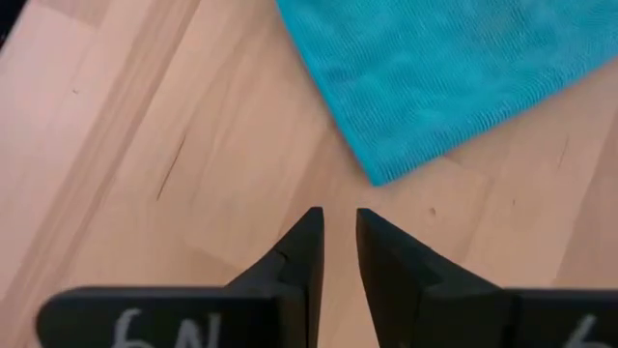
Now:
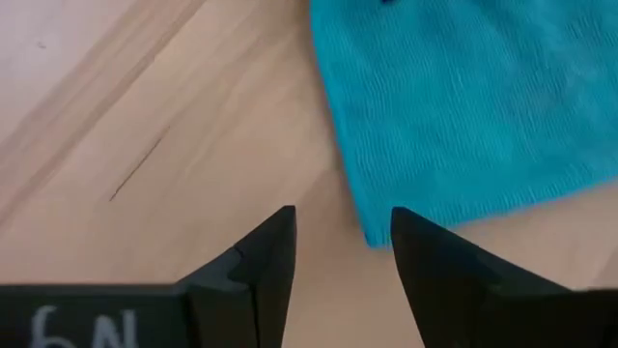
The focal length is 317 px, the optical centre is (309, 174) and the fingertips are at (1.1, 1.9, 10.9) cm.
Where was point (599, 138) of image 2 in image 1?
[563, 40]
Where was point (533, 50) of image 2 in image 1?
out of view
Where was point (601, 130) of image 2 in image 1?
[563, 32]
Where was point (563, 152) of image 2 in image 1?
[531, 62]
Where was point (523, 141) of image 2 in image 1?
[492, 62]
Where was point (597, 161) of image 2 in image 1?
[565, 63]
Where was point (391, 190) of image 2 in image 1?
[383, 134]
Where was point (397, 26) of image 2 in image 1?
out of view
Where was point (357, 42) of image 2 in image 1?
[324, 14]
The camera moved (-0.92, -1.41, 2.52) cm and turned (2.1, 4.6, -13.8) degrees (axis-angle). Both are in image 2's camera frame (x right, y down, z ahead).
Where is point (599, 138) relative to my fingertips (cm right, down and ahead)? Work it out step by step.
In image 1: (563, 40)
Lens distortion: small
With the camera's turn undone = (563, 40) rotated by (-2.1, -4.6, 13.8) degrees = (542, 118)
Parallax in x = 542 − 599 = -57 px
Pixels from centre = 542 − 309 = 233 px
Depth = (focal length × move right − pixels from centre × move ahead) / parallax = (317 × (-0.92) − 233 × 2.52) / (-57) = (-291.64 − 587.16) / (-57) = -878.8 / (-57) = 15.4 cm
Right of the camera ≈ 14.3 cm
Down from the camera ≈ -1.8 cm
From the fingertips = (right, down, depth) − fingertips = (14.3, -1.8, 15.4) − (1.1, 1.9, 10.9) = (13.2, -3.7, 4.5) cm
Between the fingers? no
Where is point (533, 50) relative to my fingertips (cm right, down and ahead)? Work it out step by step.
In image 1: out of view, so can't triangulate
Estimated depth ≈ 15.8 cm
Right of the camera = (x − centre x) × depth / focal length = (533 − 309) × 15.8 / 317 = 11.2 cm
Down from the camera = (y − centre y) × depth / focal length = (50 − 174) × 15.8 / 317 = -6.2 cm
From the fingertips = (right, down, depth) − fingertips = (11.2, -6.2, 15.8) − (1.1, 1.9, 10.9) = (10.1, -8.1, 4.9) cm
Between the fingers? no
